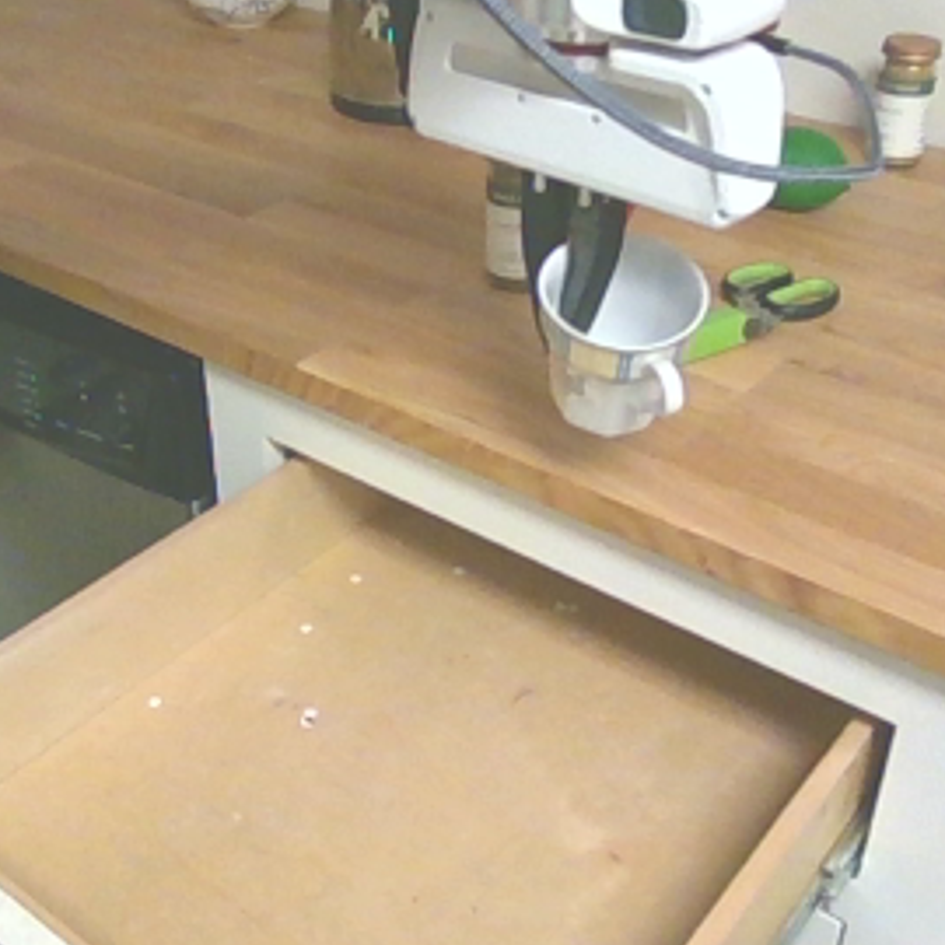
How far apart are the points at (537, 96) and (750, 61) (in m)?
0.109
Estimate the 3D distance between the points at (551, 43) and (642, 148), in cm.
6.2
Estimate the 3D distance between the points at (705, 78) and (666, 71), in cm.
2.0
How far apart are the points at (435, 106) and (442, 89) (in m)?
0.011
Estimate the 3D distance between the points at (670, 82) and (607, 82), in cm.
3.6
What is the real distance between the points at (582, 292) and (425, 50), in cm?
14.5
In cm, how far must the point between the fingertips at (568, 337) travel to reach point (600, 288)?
3.5
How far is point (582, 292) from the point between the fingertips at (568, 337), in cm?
3.9
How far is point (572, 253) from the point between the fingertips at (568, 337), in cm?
5.4
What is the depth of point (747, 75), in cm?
57.0
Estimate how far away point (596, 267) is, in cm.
67.5
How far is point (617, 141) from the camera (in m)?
0.620
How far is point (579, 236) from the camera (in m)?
0.667
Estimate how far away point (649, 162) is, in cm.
61.2
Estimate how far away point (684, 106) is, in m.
0.591
